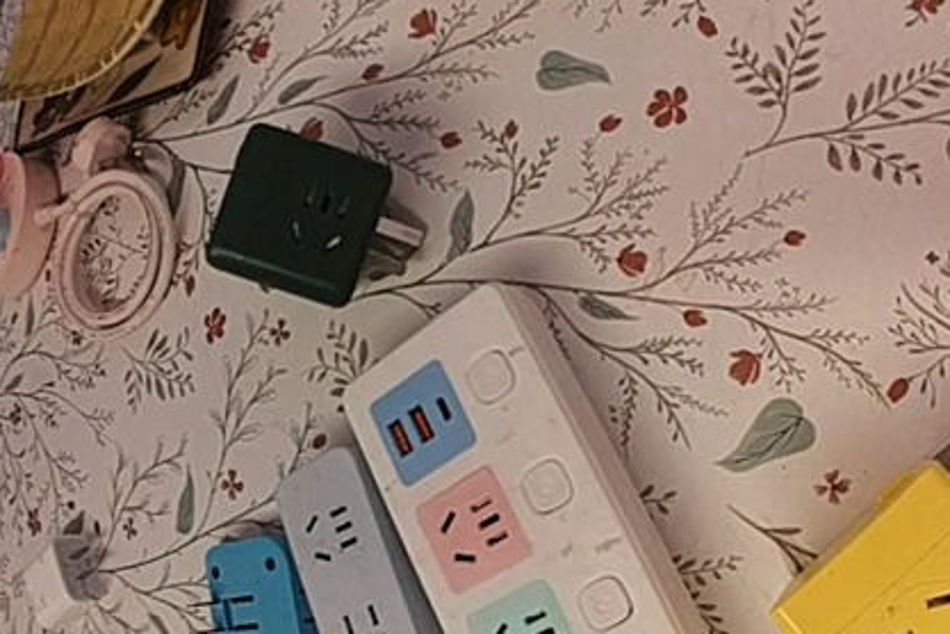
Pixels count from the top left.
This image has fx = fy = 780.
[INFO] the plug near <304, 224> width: 5.5cm.
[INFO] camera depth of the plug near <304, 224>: 27.3cm.
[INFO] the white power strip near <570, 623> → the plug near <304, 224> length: 16.6cm.
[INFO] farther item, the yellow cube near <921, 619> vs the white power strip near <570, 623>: The white power strip.
